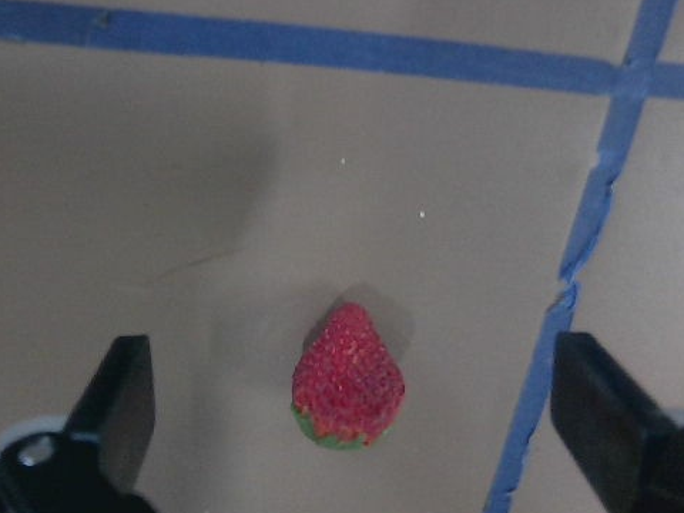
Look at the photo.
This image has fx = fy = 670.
width of the strawberry = 0.029 metres
